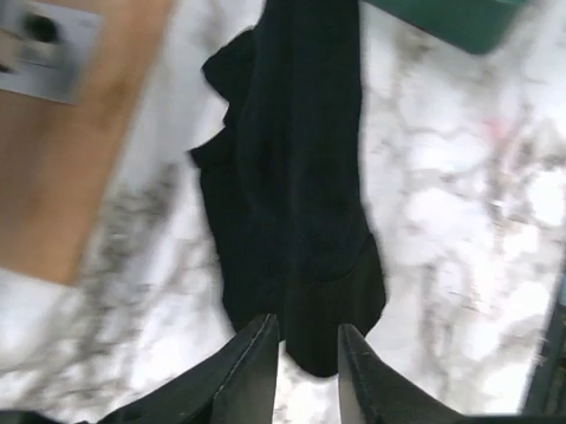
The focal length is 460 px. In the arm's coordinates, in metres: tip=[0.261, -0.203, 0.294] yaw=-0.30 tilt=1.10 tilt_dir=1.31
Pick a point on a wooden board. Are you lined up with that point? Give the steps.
Wooden board: at (24, 162)
Where the gripper would land if lowered vertically: (336, 366)
Gap right in the picture ~ -0.298 m
Gap up in the picture ~ 0.194 m
Picture right, in the arm's axes = (cos(yaw), sin(yaw)) = (cos(-0.30), sin(-0.30)) = (0.955, -0.296)
Picture up, in the arm's axes = (-sin(yaw), cos(yaw)) = (0.296, 0.955)
Move = gap right * picture right + gap up * picture up = -0.298 * (0.955, -0.296) + 0.194 * (0.296, 0.955) = (-0.227, 0.273) m
Goal = tip + move = (0.261, -0.203) + (-0.227, 0.273) = (0.034, 0.070) m
Distance to move = sqrt((-0.227)**2 + 0.273**2) = 0.355 m
Lined up (within 0.02 m)? 0.355 >= 0.02, so no
